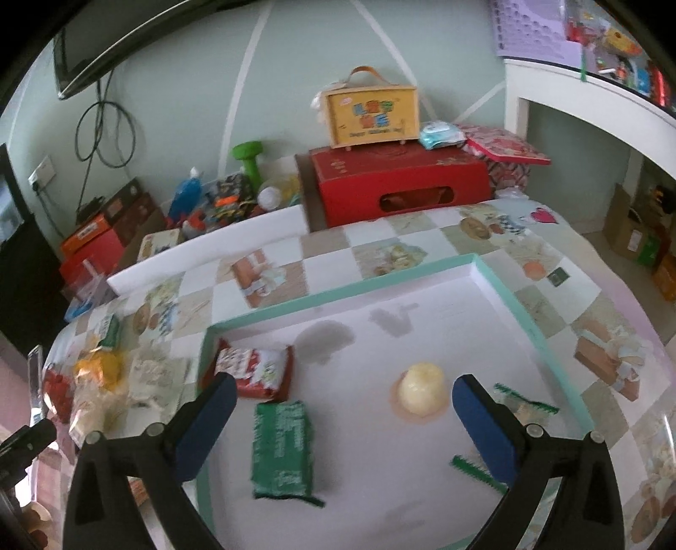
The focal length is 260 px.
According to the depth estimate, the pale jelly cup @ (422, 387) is 161 mm from the camera.
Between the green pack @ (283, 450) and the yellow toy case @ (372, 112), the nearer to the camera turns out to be the green pack.
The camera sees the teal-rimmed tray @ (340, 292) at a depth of 248 mm.
